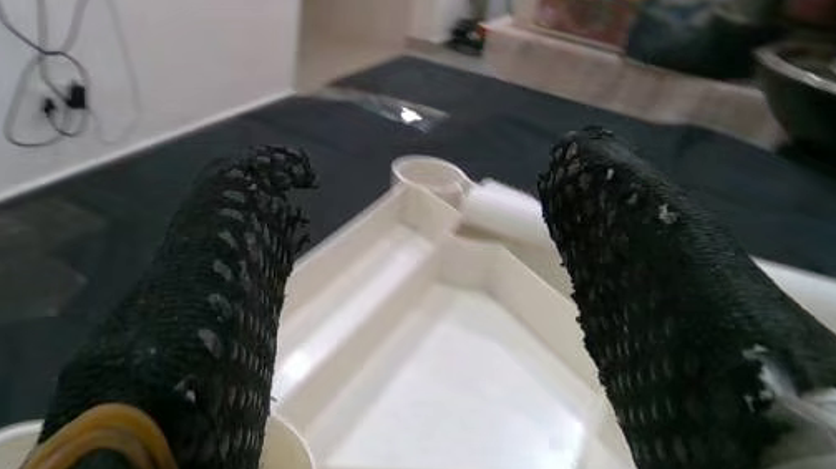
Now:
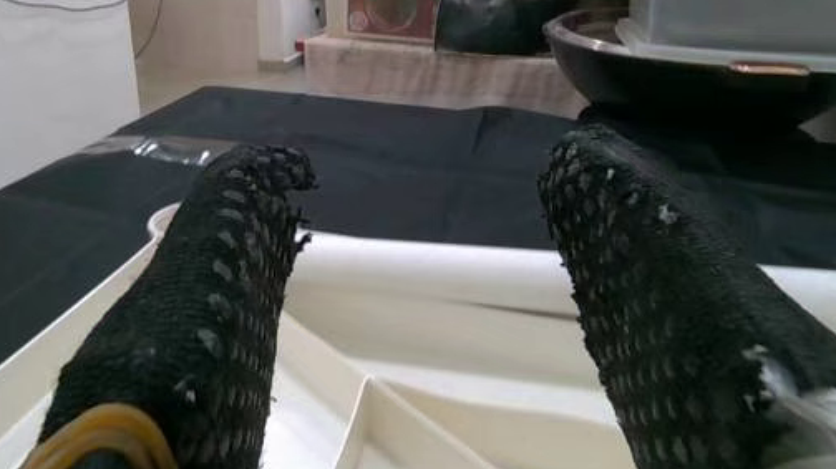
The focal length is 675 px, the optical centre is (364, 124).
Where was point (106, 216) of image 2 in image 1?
[335, 156]
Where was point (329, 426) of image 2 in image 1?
[568, 380]
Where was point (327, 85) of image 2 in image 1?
[506, 73]
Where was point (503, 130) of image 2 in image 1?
[702, 149]
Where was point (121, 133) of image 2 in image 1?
[333, 85]
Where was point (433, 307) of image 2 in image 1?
hidden
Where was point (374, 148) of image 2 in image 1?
hidden
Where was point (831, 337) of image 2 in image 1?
on the gripper
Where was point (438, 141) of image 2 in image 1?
[637, 148]
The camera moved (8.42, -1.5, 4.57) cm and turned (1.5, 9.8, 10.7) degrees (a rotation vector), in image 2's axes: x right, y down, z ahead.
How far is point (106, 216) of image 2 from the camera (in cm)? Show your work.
Match in image 1: (335, 156)
Lens distortion: small
With the camera's turn undone = (335, 156) rotated by (-1.5, -9.8, -10.7) degrees = (226, 190)
Parallax in x = 226 − 106 = 120 px
Pixels from centre = 226 − 364 = -138 px
Depth = (focal length × move right − pixels from centre × move ahead) ÷ parallax = (675 × 8.42 − (-138) × 4.57) ÷ 120 = (5683.5 − (-630.66)) ÷ 120 = 6314.16 ÷ 120 = 52.6 cm
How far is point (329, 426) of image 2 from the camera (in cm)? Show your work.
Match in image 1: (568, 380)
Lens distortion: small
With the camera's turn undone = (568, 380) rotated by (-1.5, -9.8, -10.7) degrees = (493, 359)
Parallax in x = 493 − 329 = 164 px
Pixels from centre = 493 − 364 = 129 px
Depth = (focal length × move right − pixels from centre × move ahead) ÷ parallax = (675 × 8.42 − 129 × 4.57) ÷ 164 = (5683.5 − 589.53) ÷ 164 = 5093.97 ÷ 164 = 31.1 cm
